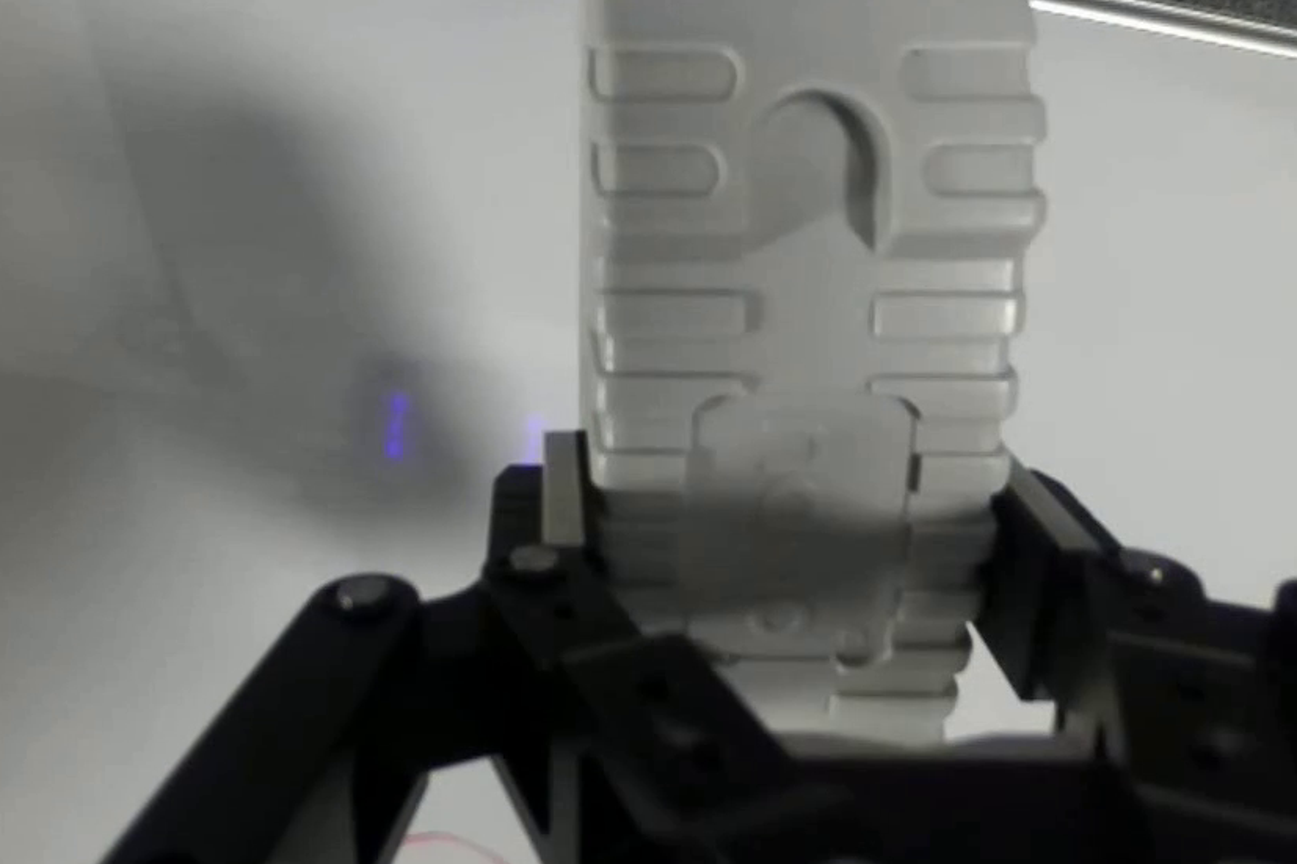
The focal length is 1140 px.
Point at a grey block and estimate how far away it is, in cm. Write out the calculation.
Pixel: (806, 323)
Edges: (581, 348), (1011, 353)
Apparent size = √((1011 − 581)² + (353 − 348)²) = 430 px
Physical size ≈ 5.3 cm
Distance from the camera = focal length × physical size / apparent size = 1140 × 5.3 / 430 = 14.1 cm
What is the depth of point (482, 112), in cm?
54.0
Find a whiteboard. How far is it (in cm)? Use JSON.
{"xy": [1269, 323], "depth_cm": 55.8}
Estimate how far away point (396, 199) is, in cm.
53.7
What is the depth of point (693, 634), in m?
0.149
